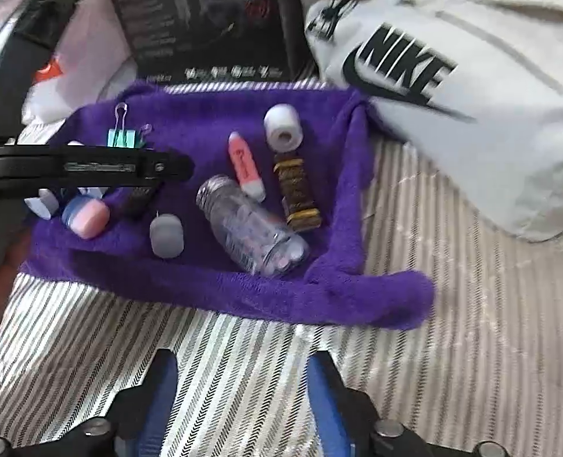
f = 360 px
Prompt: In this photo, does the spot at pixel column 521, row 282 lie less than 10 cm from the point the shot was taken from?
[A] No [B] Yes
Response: A

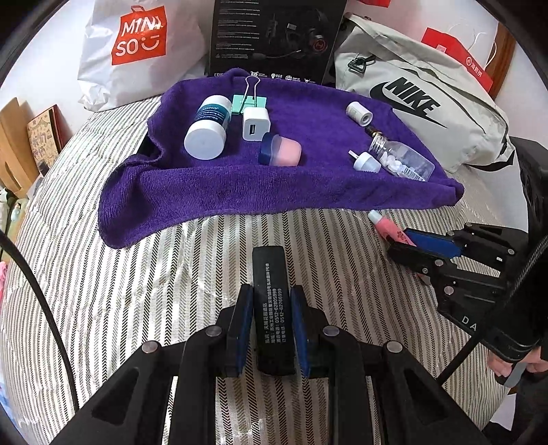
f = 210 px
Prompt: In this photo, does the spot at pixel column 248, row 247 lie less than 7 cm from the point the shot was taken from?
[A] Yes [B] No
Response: B

